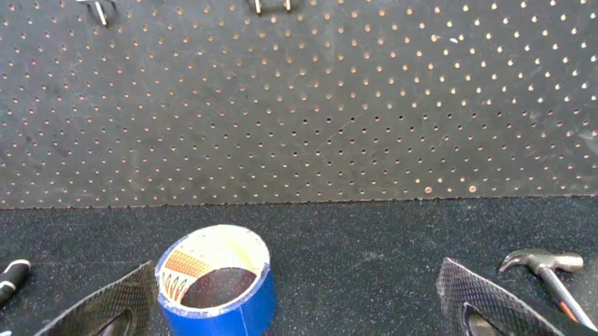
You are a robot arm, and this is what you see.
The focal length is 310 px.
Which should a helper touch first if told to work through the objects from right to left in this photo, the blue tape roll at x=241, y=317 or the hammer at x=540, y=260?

the hammer

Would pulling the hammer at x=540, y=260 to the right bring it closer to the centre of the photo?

no

